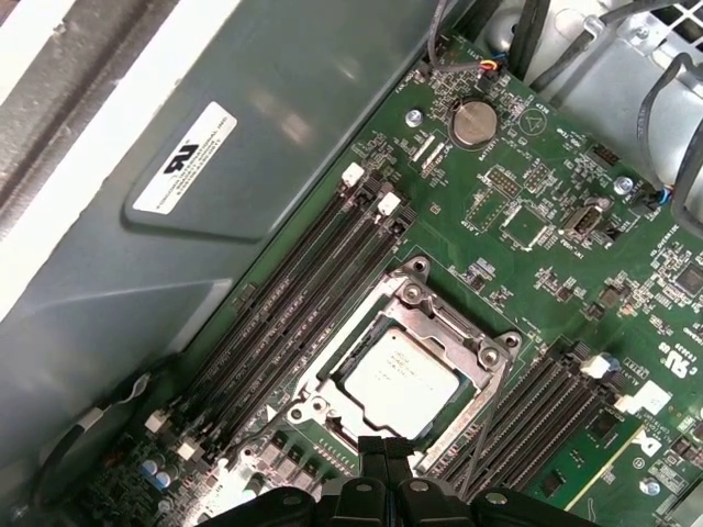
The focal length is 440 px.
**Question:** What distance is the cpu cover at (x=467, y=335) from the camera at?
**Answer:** 19.9 cm

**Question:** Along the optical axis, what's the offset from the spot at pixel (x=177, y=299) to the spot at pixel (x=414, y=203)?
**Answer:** 3.7 cm

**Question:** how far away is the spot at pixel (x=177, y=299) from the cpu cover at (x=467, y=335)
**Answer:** 12.6 cm

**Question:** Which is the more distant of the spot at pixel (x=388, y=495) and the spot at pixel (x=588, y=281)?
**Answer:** the spot at pixel (x=588, y=281)

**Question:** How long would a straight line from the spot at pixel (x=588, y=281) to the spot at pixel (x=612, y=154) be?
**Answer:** 5.9 cm

